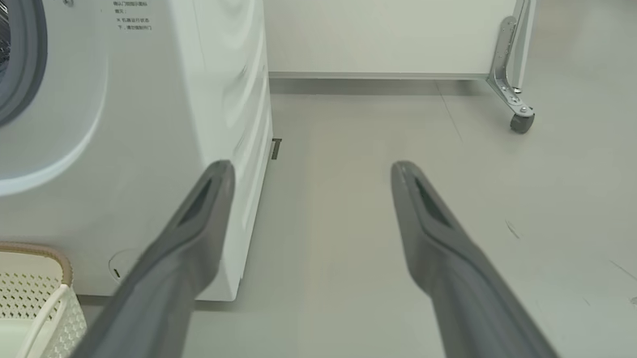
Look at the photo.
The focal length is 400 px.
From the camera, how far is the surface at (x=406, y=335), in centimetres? 58.3 cm
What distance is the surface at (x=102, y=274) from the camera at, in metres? 0.543 m
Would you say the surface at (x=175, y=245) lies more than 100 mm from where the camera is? no
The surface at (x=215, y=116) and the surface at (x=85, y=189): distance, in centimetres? 17.1 cm
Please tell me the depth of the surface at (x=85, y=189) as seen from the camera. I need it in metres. 0.439 m
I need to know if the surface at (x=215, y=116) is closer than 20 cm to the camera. no
